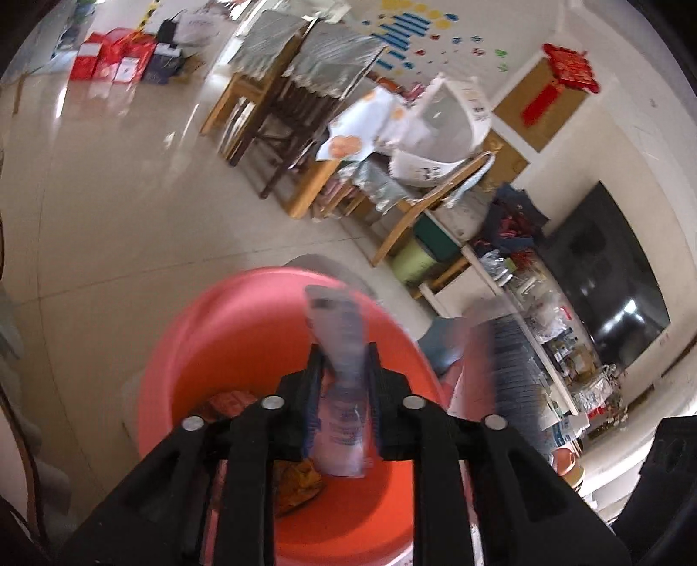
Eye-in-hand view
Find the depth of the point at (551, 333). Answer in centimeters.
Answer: Approx. 114.2 centimeters
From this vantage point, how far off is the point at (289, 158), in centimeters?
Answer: Approx. 114.2 centimeters
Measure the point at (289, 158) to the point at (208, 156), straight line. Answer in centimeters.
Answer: Approx. 51.8 centimeters
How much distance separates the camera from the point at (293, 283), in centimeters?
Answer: Approx. 19.8 centimeters
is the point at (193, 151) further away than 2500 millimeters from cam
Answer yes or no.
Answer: No
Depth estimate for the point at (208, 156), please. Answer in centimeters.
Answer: Approx. 122.7 centimeters
